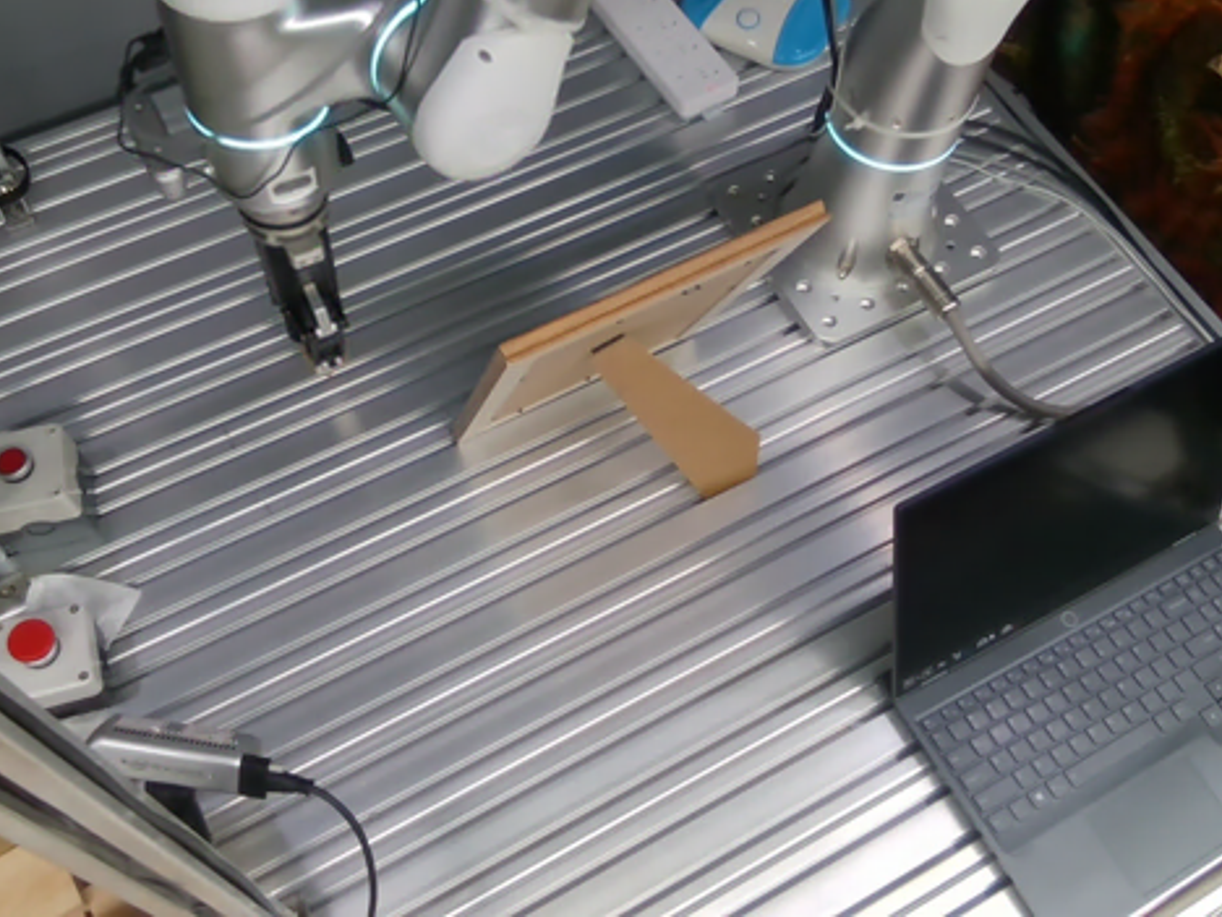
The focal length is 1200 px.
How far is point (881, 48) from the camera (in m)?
0.984
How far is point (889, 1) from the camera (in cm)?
95.4
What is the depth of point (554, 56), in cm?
74.7
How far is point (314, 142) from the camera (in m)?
0.858
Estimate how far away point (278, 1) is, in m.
0.735
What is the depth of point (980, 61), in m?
0.983
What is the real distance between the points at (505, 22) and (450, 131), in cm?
7.7
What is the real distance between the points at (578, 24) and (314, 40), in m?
0.170
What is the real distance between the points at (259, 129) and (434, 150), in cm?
13.8
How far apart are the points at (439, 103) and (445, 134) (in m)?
0.020
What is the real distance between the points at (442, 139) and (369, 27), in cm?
8.8
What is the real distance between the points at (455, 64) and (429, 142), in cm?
5.3
